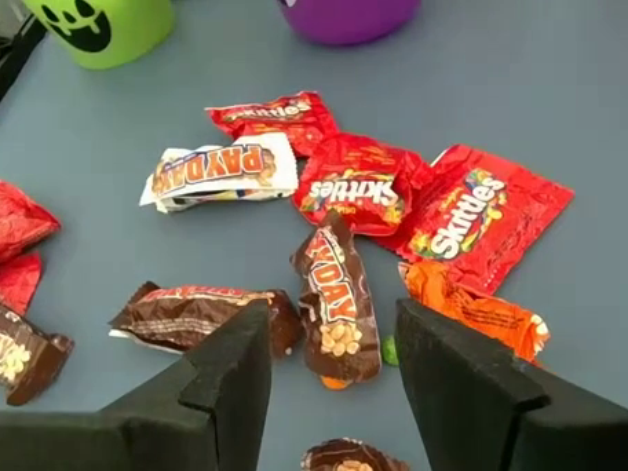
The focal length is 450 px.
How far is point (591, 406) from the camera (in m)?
0.058
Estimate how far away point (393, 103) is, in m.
0.302
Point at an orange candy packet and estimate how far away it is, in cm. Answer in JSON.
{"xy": [504, 321], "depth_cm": 18.4}
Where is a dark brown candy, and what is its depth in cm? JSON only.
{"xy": [346, 467], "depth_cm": 16.7}
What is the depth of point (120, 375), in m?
0.235
